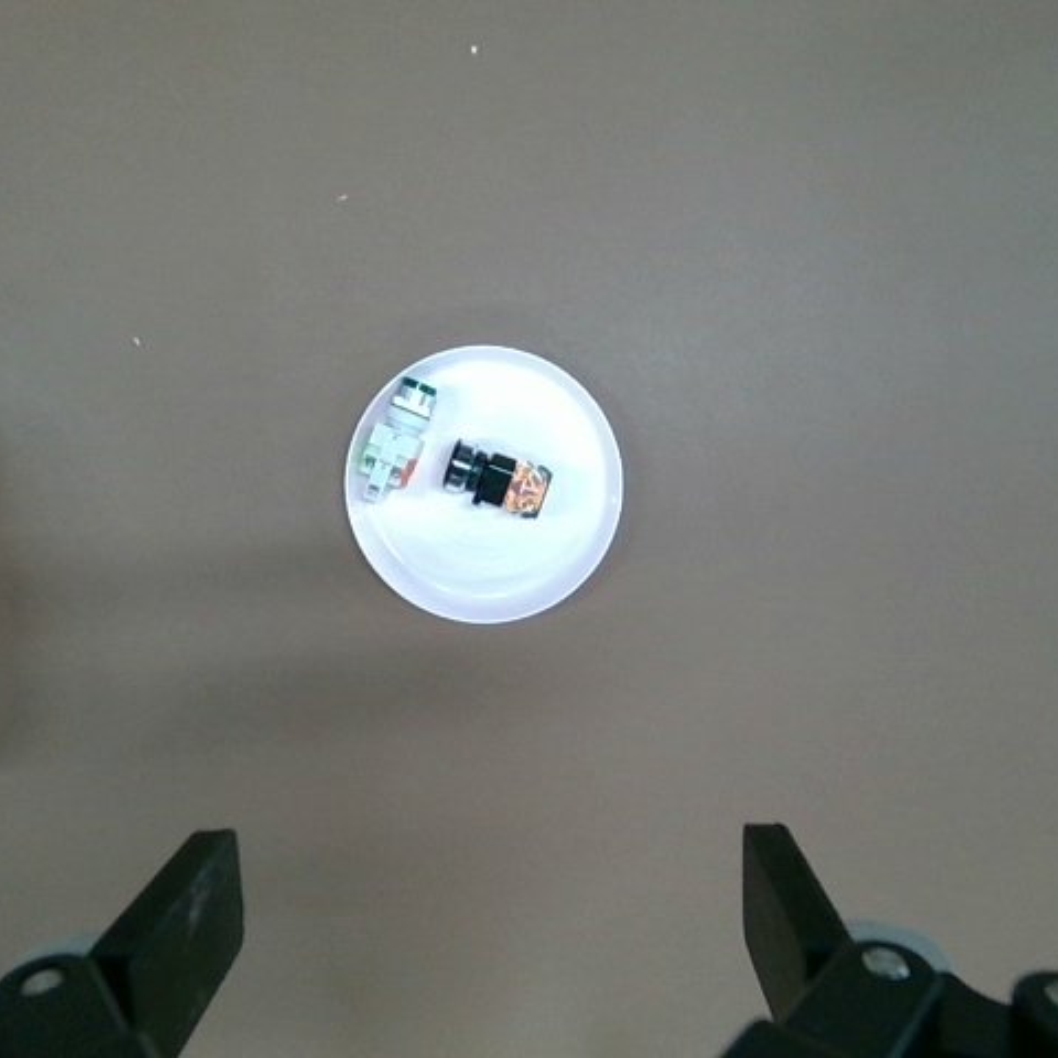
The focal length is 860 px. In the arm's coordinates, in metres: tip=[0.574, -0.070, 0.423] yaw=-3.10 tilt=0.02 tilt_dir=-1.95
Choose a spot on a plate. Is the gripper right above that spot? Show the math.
Plate: pixel (477, 563)
Where the gripper would land: (520, 560)
Offset right in the picture: about -0.029 m
Offset up in the picture: about -0.002 m
Picture right, in the arm's axes = (cos(yaw), sin(yaw)) = (cos(-3.10), sin(-3.10)) = (-0.999, -0.042)
Picture up, in the arm's axes = (-sin(yaw), cos(yaw)) = (0.042, -0.999)
Move = offset right * picture right + offset up * picture up = -0.029 * (-0.999, -0.042) + (-0.002) * (0.042, -0.999) = (0.029, 0.003) m
Target = tip + move = (0.574, -0.070) + (0.029, 0.003) = (0.603, -0.067) m
Length of the move = sqrt(0.029^2 + 0.003^2) = 0.029 m
Lined up (within 0.02 m)? 0.029 >= 0.02, so no
